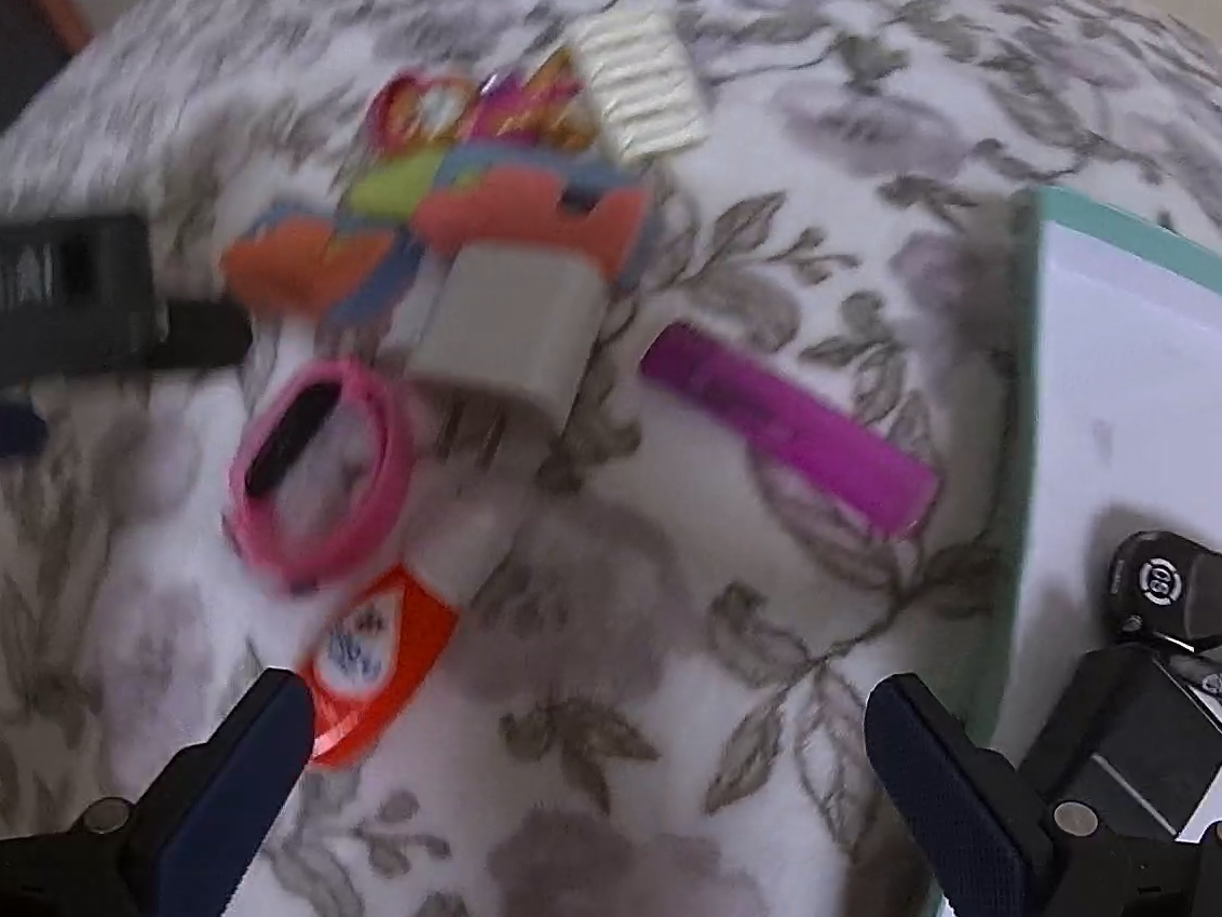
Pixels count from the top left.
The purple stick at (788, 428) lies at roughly 16 centimeters from the camera.
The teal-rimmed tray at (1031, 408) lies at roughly 13 centimeters from the camera.
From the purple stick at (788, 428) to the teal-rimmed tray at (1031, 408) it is 6 centimeters.
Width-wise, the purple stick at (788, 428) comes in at 2 centimeters.
